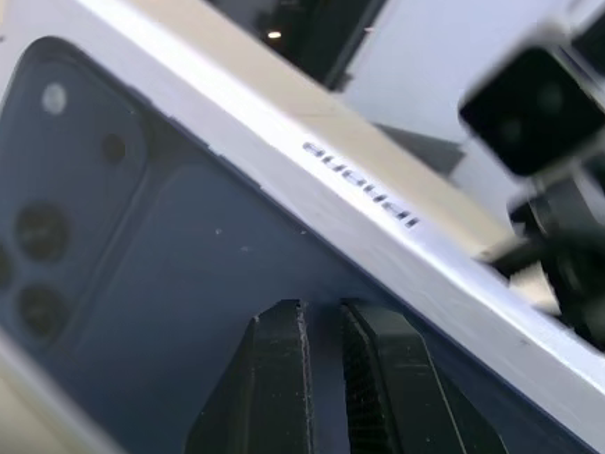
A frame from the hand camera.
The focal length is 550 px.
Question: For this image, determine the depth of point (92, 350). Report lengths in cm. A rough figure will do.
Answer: 13 centimeters

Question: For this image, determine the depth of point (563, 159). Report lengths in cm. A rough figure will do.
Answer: 20 centimeters

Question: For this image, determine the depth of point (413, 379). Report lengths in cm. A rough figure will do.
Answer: 7 centimeters

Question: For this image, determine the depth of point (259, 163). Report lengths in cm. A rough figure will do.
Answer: 11 centimeters

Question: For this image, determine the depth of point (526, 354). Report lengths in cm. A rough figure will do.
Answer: 10 centimeters

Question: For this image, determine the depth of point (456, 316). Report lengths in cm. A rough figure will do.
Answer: 10 centimeters

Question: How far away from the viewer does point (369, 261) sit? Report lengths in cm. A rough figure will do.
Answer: 11 centimeters

